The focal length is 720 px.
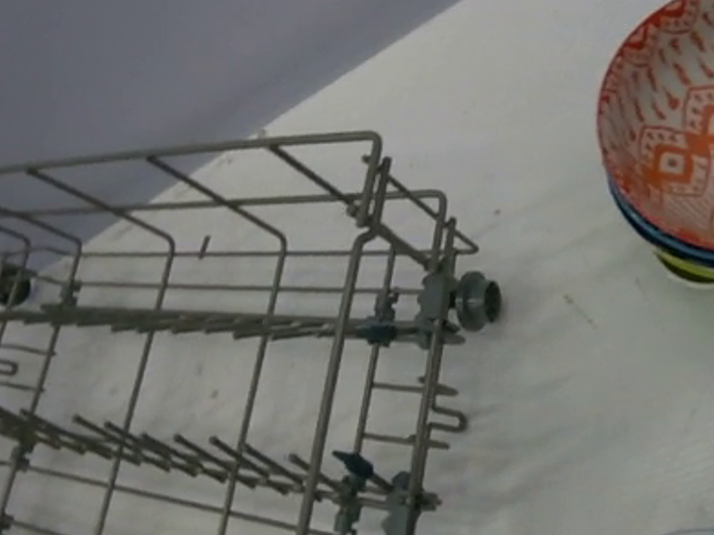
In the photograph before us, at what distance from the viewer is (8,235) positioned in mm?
589

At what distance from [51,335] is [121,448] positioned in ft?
0.38

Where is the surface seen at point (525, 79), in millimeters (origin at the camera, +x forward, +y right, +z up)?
(415, 100, 112)

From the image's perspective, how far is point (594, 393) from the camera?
14.64 inches

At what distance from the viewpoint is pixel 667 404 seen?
0.35 m

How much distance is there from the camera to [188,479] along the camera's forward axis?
476 millimetres

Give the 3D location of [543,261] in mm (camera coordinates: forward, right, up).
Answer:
(397, 106, 4)

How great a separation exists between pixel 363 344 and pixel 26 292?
0.30m

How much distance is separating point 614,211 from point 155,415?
32.5 cm

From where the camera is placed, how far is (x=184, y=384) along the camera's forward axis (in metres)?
0.49

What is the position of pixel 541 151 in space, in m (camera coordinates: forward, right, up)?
(0.406, 0.107, 0.067)

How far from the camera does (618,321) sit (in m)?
0.37

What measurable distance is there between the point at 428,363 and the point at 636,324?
4.44 inches

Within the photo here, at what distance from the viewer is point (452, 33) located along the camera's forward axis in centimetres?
43.8

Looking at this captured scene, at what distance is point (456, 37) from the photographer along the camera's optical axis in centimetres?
43.6

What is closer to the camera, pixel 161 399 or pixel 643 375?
pixel 643 375

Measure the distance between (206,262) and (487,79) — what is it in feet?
0.72

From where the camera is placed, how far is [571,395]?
37.8cm

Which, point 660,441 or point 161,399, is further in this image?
point 161,399

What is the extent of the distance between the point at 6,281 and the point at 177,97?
205 mm

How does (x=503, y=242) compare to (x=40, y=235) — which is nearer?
(x=503, y=242)
